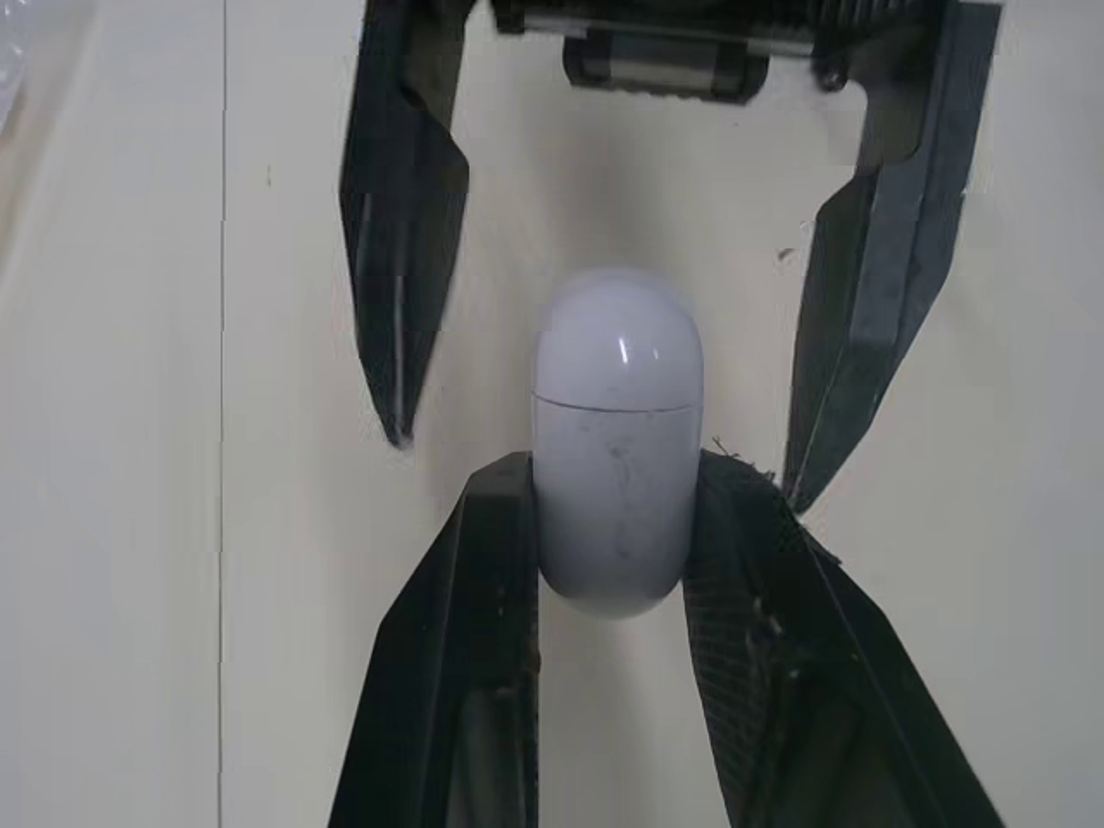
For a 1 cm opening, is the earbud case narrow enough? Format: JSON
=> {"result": false}
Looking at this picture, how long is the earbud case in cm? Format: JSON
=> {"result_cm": 4.3}
